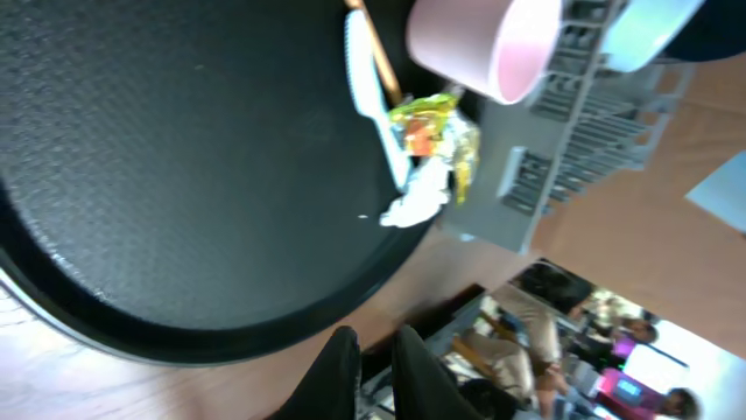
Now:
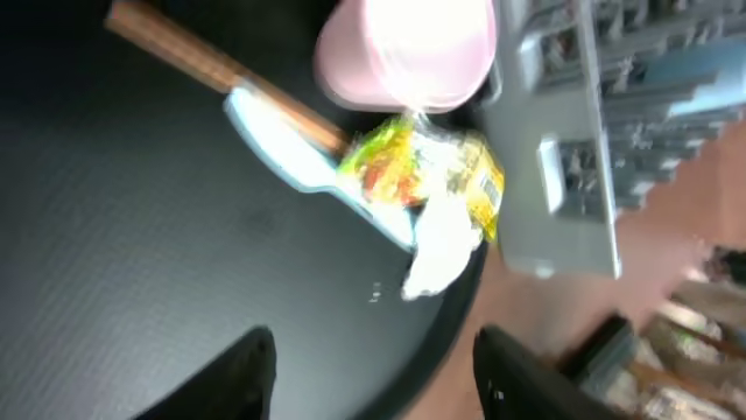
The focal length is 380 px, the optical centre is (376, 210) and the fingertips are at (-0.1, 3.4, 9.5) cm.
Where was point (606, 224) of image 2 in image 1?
[531, 218]
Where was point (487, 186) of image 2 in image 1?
[471, 163]
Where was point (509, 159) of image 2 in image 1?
[486, 150]
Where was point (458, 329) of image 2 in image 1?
[404, 260]
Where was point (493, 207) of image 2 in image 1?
[468, 179]
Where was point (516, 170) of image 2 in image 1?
[486, 160]
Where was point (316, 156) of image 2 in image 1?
[378, 92]
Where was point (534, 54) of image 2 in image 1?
[542, 82]
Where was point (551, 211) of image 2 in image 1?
[497, 197]
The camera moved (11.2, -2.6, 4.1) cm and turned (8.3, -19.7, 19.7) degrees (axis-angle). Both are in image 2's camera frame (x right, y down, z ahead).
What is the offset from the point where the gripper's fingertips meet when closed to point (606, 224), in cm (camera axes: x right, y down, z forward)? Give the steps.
Same point in image 1: (531, 218)
Lens distortion: small
Corrected for the turn = (531, 218) rotated by (-8.3, 19.7, -19.7) degrees = (717, 189)
Parallax in x = 717 - 606 = 111 px
Pixels from centre = 717 - 376 = 341 px
Depth = (focal length * move right - pixels from centre * move ahead) / parallax = (380 * 11.2 - 341 * 4.1) / 111 = (4256 - 1398.1) / 111 = 2857.9 / 111 = 25.7 cm
Right of the camera: about 15.7 cm
Down from the camera: about 0.9 cm
Offset = (right, down, depth) - fingertips = (15.7, 0.9, 25.7) - (-0.1, 3.4, 9.5) = (15.8, -2.5, 16.2) cm
Would the fingertips close on that exact spot? no
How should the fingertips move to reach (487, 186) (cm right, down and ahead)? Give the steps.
Same point in image 1: (471, 163)
Lens distortion: small
Corrected for the turn = (471, 163) rotated by (-8.3, 19.7, -19.7) degrees = (608, 157)
Parallax in x = 608 - 487 = 121 px
Pixels from centre = 608 - 376 = 232 px
Depth = (focal length * move right - pixels from centre * move ahead) / parallax = (380 * 11.2 - 232 * 4.1) / 121 = (4256 - 951.2) / 121 = 3304.8 / 121 = 27.3 cm
Right of the camera = (x - centre x) * depth / focal length = (487 - 376) * 27.3 / 380 = 8.0 cm
Down from the camera = (y - centre y) * depth / focal length = (186 - 210) * 27.3 / 380 = -1.7 cm
Offset = (right, down, depth) - fingertips = (8.0, -1.7, 27.3) - (-0.1, 3.4, 9.5) = (8.1, -5.1, 17.8) cm
Would the fingertips close on that exact spot? no
